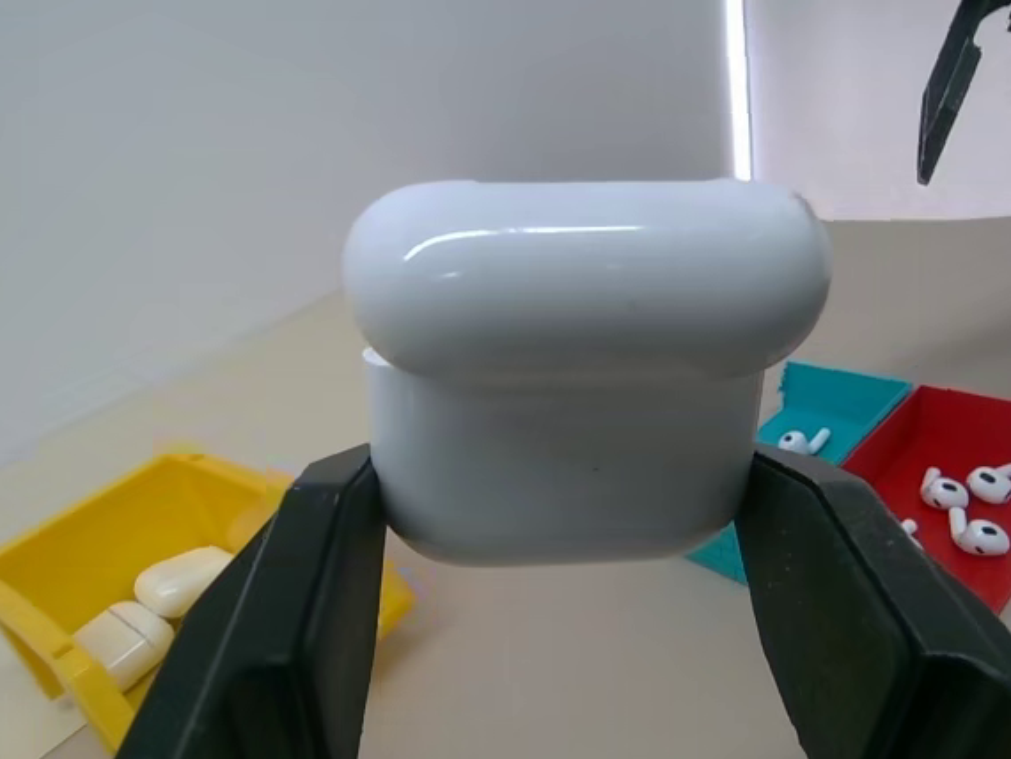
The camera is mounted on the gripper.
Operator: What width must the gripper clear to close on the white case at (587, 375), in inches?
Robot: 1.8
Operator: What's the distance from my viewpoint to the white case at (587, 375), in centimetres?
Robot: 7.4
